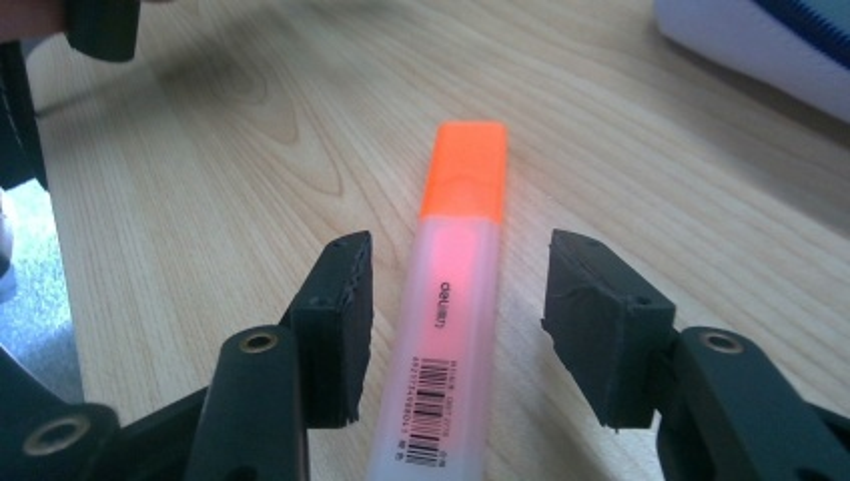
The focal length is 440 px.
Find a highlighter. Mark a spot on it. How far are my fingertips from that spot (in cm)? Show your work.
Where the fingertips would meet: pixel (458, 265), depth ≈ 11.2 cm
Highlighter: pixel (456, 279), depth ≈ 11.4 cm
Forward = object depth - fingertip depth = 11.4 - 11.2 = 0.2 cm
Right of the fingertips ≈ 0.0 cm
Down from the fingertips ≈ 0.4 cm
Distance = sqrt(forward^2 + right^2 + down^2) = sqrt(0.2^2 + 0.0^2 + 0.4^2) = 0.4 cm
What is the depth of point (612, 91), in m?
0.17
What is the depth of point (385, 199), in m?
0.15
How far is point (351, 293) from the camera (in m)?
0.08
